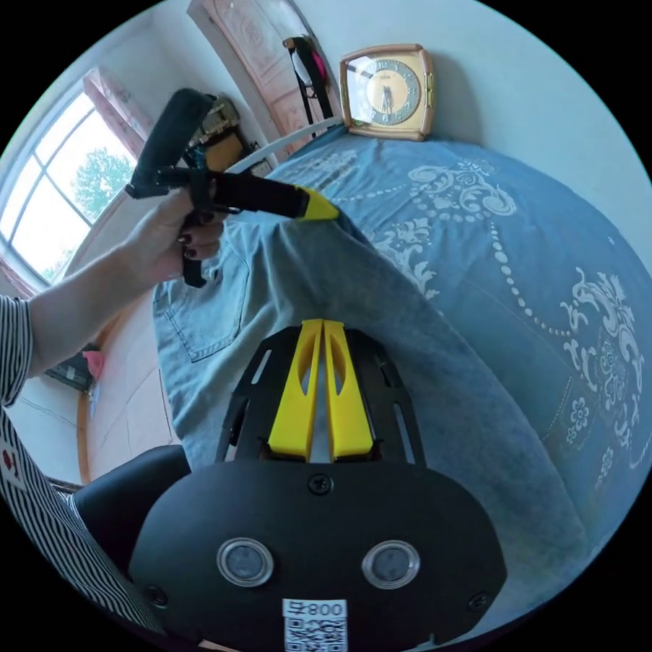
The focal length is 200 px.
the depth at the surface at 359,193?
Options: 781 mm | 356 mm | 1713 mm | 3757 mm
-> 356 mm
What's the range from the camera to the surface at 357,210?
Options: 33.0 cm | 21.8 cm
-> 33.0 cm
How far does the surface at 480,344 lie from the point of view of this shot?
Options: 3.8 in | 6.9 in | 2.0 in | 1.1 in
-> 6.9 in
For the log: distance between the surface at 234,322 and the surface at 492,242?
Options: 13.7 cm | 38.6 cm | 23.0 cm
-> 38.6 cm
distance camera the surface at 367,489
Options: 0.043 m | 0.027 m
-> 0.043 m
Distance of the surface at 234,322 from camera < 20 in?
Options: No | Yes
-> Yes
